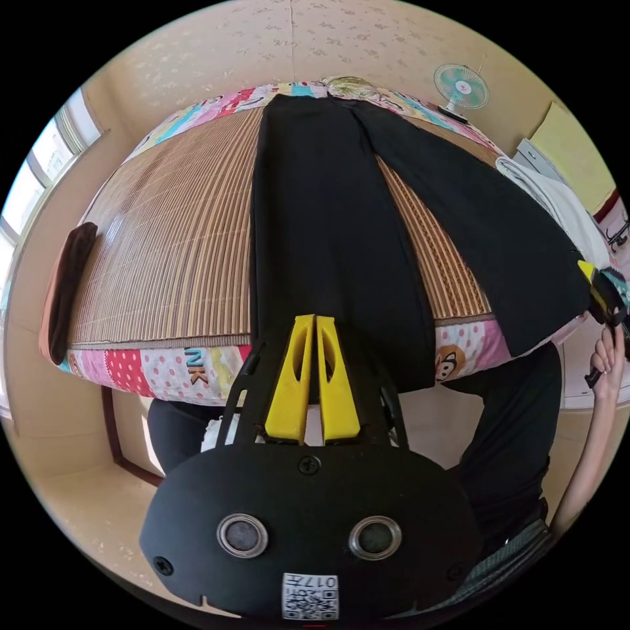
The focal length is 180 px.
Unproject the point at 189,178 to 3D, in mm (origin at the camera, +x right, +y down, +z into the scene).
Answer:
(-312, -342, 298)

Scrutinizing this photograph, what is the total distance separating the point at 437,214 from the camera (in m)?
0.270

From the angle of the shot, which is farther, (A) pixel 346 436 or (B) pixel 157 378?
(B) pixel 157 378

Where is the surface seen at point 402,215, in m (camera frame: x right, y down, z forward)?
(0.145, -0.183, 0.272)

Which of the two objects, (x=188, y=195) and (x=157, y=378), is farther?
(x=188, y=195)

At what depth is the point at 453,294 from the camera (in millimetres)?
234

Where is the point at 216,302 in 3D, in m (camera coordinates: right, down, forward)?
(-0.132, -0.023, 0.217)

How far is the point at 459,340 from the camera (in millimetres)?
224

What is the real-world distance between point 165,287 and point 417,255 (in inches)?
15.23

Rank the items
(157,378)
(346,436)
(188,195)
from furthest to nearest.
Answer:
(188,195) > (157,378) > (346,436)

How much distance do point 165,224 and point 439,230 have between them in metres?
0.524

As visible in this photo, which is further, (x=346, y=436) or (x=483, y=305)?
(x=483, y=305)

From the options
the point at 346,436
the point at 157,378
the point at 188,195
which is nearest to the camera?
the point at 346,436

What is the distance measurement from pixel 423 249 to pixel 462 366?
0.196 meters

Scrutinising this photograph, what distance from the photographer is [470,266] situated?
0.244m

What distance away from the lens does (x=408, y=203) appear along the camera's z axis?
0.282 m

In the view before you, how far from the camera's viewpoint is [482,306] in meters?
0.228

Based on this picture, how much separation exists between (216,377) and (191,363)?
3.9cm

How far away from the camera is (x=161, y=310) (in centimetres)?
21.2

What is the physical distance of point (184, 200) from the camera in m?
0.275

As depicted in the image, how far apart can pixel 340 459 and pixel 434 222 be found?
1.241 ft

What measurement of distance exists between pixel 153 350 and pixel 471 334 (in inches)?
18.46

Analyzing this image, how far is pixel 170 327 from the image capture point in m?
0.205
